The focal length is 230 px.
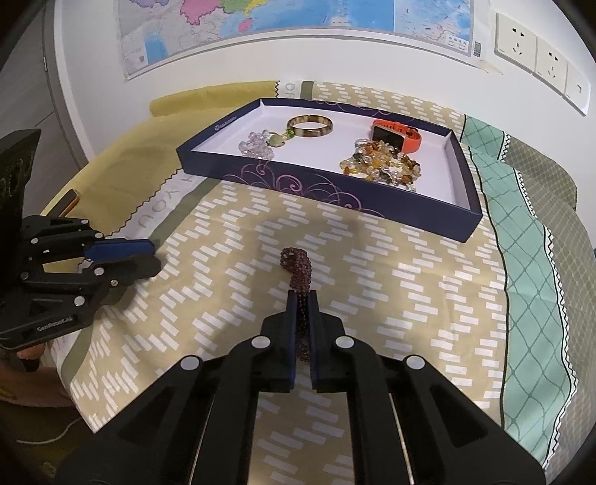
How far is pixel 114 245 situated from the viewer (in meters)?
0.13

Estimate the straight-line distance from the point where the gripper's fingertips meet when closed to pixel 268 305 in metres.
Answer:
0.02

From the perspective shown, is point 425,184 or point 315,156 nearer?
point 425,184

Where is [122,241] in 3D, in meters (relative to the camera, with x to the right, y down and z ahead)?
(-0.135, 0.001, 0.136)

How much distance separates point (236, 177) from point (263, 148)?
2.30 inches

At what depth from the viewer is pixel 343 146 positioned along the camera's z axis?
0.815 feet

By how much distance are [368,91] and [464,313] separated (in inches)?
14.07

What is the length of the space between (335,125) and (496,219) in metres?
0.24

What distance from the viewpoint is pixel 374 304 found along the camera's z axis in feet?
0.42

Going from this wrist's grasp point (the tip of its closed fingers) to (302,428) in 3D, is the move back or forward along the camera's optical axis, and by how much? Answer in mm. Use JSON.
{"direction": "back", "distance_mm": 45}

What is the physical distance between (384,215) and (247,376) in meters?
0.15

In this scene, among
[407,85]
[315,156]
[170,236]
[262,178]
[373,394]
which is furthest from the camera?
[407,85]

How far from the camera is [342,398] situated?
3.69 inches

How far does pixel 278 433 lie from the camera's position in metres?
0.08

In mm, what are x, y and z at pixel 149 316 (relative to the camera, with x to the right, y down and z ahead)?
(-103, 52, 124)

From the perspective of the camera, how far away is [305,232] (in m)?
0.17

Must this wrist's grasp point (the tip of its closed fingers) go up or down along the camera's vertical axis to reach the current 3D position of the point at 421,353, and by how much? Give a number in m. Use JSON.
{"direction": "down", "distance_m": 0.027}

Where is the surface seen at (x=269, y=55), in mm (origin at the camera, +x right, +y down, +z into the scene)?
(-59, -356, 334)

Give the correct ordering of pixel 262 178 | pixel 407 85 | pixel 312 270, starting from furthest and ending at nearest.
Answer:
pixel 407 85, pixel 262 178, pixel 312 270

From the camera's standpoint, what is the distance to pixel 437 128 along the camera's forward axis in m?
0.24

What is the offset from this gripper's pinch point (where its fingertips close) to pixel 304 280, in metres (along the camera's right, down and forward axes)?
(0.001, -0.013, 0.005)

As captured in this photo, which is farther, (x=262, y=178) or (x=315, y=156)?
(x=315, y=156)

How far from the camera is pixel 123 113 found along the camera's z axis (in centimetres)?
57.2

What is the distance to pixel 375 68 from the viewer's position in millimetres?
292

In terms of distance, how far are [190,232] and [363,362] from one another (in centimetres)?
16.1

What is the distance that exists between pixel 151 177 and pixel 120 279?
6.91 inches
